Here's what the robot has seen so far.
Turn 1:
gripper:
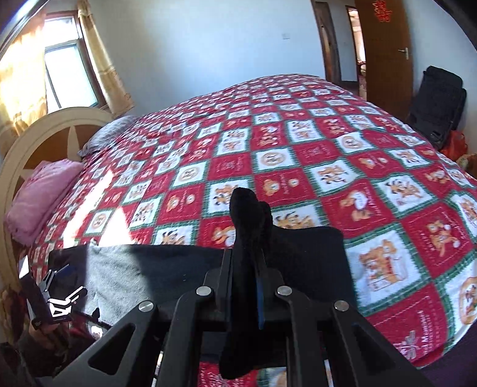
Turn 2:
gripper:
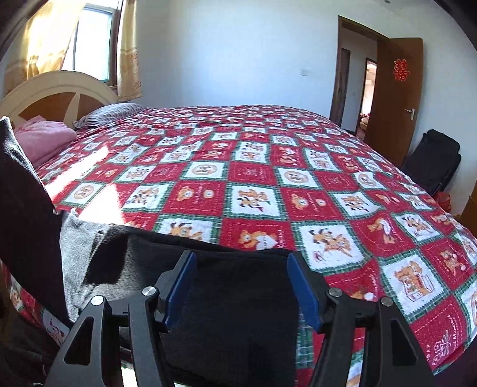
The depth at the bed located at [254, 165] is 41.4 centimeters.
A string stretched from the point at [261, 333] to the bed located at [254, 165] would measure 34.0 centimeters.
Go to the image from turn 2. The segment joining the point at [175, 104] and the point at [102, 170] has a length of 215.8 centimeters.
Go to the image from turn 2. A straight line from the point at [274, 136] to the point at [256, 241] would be 46.4 centimeters long.
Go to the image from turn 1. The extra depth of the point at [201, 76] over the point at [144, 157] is 134.8 centimeters.
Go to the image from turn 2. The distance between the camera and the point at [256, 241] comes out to 22.7 centimeters.
